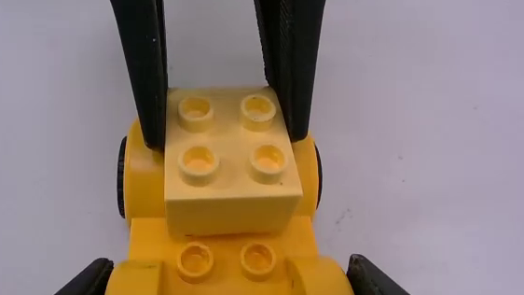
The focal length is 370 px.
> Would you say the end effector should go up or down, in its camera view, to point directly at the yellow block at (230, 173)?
up
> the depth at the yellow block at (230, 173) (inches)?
approximately 3.5 in
